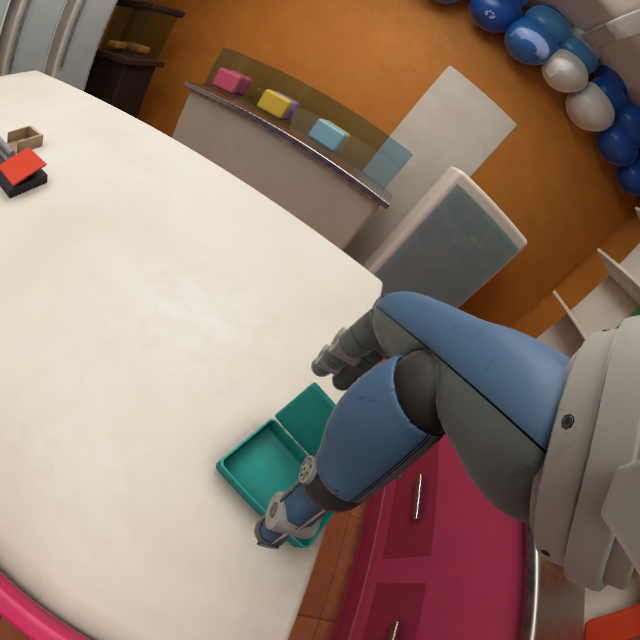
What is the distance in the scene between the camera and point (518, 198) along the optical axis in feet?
6.835

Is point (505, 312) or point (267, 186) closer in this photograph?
point (267, 186)

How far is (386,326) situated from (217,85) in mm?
2699

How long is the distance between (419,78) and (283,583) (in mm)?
2965

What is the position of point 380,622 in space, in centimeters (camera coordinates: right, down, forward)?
(24.1, 120.5, 67.2)

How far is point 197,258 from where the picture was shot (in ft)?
1.631

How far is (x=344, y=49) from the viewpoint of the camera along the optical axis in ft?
5.718

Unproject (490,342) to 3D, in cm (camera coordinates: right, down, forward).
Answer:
(6.0, 0.8, 8.9)

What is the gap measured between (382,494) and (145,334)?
1.421m

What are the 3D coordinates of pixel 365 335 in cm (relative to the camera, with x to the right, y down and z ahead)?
(3.4, 1.2, 21.6)

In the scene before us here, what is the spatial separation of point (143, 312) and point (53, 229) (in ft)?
0.839

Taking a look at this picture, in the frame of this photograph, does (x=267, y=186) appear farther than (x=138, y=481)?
Yes

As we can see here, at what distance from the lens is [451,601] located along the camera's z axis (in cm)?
56.2

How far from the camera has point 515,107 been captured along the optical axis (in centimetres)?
161.5

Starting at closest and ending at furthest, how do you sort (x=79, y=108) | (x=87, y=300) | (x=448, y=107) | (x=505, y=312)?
(x=87, y=300) → (x=79, y=108) → (x=448, y=107) → (x=505, y=312)

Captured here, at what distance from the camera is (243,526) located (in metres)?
0.269

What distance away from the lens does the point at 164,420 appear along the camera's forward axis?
30.0cm

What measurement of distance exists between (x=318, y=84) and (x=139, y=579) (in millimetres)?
3028

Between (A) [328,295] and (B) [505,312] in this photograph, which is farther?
(B) [505,312]

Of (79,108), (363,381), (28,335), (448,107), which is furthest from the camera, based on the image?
(448,107)

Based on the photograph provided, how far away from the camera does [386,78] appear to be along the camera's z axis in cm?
183.4

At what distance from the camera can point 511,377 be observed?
7.2cm

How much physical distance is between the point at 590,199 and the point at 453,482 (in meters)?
2.931
